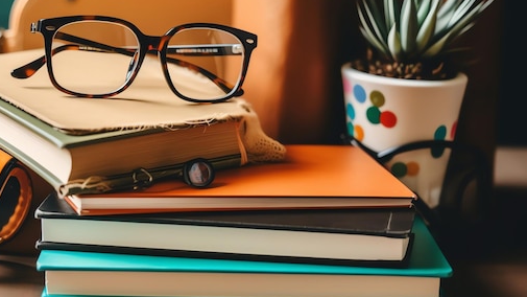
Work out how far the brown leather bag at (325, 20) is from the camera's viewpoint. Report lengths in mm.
752 mm.

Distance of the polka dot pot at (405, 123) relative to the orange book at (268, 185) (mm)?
112 mm.

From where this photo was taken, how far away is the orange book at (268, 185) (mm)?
657 mm.

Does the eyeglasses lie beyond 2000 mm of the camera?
Nope.

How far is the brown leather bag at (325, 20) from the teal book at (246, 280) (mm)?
194 mm.

